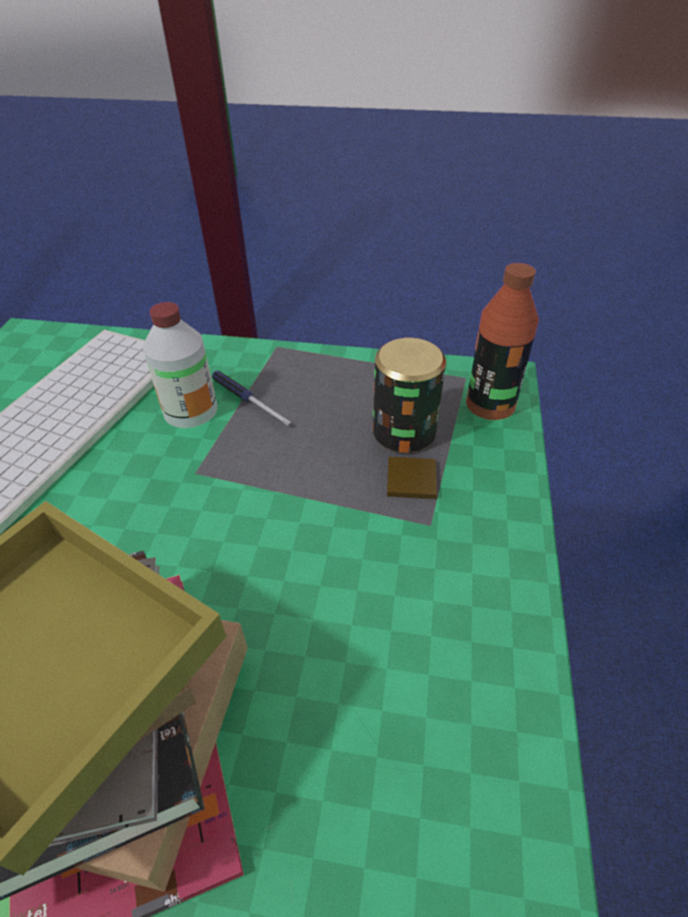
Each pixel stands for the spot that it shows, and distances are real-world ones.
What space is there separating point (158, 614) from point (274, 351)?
487 mm

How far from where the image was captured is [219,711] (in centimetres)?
43.2

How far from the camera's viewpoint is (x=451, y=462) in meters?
0.648

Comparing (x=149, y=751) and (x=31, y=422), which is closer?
(x=149, y=751)

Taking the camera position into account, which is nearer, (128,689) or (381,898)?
(128,689)

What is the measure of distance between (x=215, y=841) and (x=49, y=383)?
22.22 inches

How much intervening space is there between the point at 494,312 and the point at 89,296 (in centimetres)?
233.2

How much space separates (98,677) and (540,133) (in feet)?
14.805

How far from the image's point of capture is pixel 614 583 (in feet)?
4.861

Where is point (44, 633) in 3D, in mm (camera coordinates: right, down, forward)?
(-194, 113, 374)

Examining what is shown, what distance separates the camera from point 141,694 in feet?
1.050

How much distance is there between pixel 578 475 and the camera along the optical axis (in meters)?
1.744

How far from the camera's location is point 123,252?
278.6 centimetres

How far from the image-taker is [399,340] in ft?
2.043

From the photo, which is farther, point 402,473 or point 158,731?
point 402,473

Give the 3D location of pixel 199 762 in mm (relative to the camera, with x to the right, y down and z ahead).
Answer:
(-100, 211, 402)

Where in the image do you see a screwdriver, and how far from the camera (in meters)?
(245, 394), 0.715 meters

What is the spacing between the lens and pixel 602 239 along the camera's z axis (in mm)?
2822

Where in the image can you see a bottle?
(179, 368)
